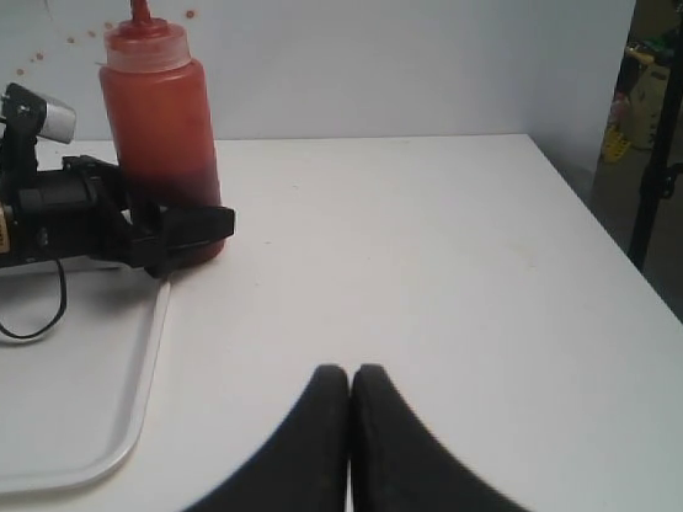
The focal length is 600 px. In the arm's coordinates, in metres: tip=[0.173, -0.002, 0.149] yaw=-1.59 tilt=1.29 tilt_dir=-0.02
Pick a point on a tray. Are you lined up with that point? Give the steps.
Tray: pixel (46, 406)
Spot straight below the gripper: below the picture
Error right in the picture ≈ -0.167 m
Error up in the picture ≈ 0.161 m
Picture right, in the arm's axes = (cos(yaw), sin(yaw)) = (cos(-1.59), sin(-1.59)) = (-0.019, -1.000)
Picture up, in the arm's axes = (-sin(yaw), cos(yaw)) = (1.000, -0.019)
Move = error right × picture right + error up × picture up = -0.167 × (-0.019, -1.000) + 0.161 × (1.000, -0.019) = (0.164, 0.164) m
Target = tip + move = (0.173, -0.002) + (0.164, 0.164) = (0.337, 0.162) m
Distance to move = √(0.164² + 0.164²) = 0.232 m
Lined up (within 0.02 m)? 0.232 ≥ 0.02, so no
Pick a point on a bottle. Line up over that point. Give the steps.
Bottle: pixel (164, 111)
Spot straight below the gripper: below the picture
Error right in the picture ≈ -0.122 m
Error up in the picture ≈ 0.333 m
Picture right, in the arm's axes = (cos(yaw), sin(yaw)) = (cos(-1.59), sin(-1.59)) = (-0.019, -1.000)
Picture up, in the arm's axes = (-sin(yaw), cos(yaw)) = (1.000, -0.019)
Move = error right × picture right + error up × picture up = -0.122 × (-0.019, -1.000) + 0.333 × (1.000, -0.019) = (0.335, 0.116) m
Target = tip + move = (0.173, -0.002) + (0.335, 0.116) = (0.508, 0.114) m
Distance to move = √(0.335² + 0.116²) = 0.355 m
Already lined up (within 0.02 m)? 0.355 ≥ 0.02, so no
